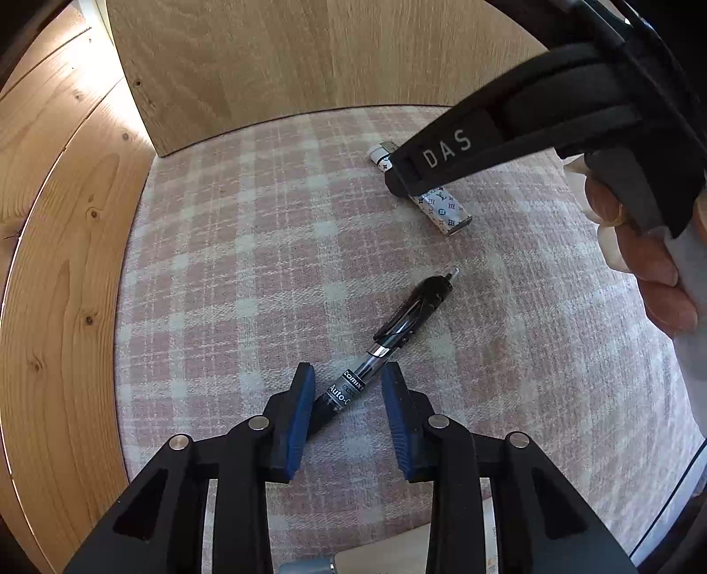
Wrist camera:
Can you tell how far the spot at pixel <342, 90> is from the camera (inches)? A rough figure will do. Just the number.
8
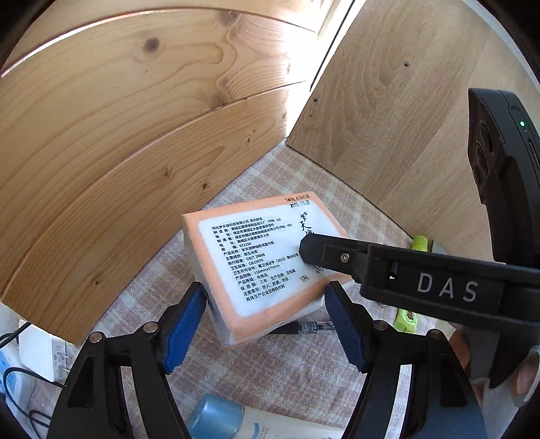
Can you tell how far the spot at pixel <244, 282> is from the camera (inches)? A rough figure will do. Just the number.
4
